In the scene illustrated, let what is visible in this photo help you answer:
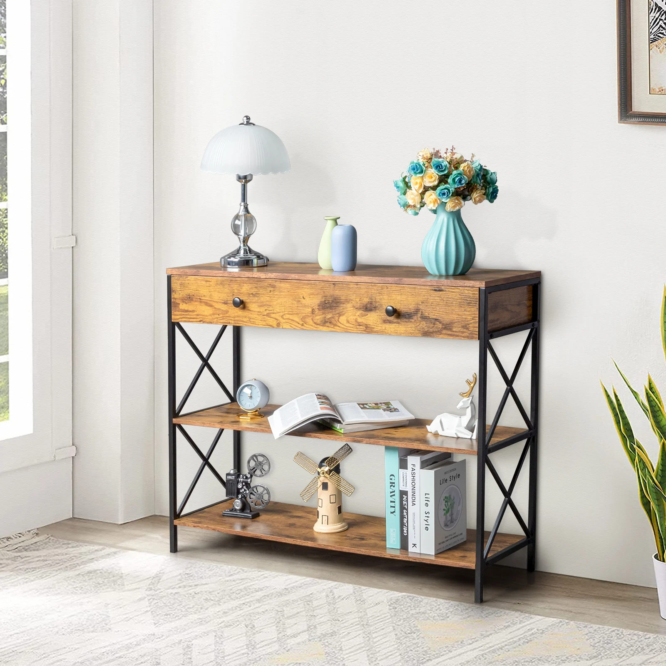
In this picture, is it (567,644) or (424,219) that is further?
(424,219)

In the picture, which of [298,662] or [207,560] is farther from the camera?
[207,560]

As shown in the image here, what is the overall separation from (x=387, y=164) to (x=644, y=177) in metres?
0.98

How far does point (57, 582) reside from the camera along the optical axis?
16.6 ft

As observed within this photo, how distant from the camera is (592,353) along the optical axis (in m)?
5.06

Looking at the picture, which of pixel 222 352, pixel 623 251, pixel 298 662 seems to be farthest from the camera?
pixel 222 352

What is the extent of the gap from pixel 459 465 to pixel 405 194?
0.92m

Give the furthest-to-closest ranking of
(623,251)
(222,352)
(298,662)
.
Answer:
(222,352) > (623,251) > (298,662)

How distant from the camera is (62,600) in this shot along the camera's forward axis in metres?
4.85

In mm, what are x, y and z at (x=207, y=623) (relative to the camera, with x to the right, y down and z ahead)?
(-353, 815, 4546)

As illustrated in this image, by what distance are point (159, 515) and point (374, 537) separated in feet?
4.32

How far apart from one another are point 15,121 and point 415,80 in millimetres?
1469

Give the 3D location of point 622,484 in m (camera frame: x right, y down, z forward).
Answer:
(0.90, 0.47, 5.04)

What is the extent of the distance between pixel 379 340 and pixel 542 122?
98 centimetres

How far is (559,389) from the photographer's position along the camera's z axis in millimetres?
5144

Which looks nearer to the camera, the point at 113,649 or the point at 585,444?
the point at 113,649

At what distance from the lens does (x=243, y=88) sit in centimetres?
584

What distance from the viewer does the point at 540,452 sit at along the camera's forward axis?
5230mm

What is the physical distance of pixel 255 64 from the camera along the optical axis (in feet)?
19.0

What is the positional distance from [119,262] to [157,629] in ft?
6.15

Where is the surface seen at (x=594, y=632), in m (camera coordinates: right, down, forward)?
(0.71, 0.82, 4.43)

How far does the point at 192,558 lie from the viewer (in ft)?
17.9

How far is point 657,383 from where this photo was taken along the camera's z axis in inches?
195
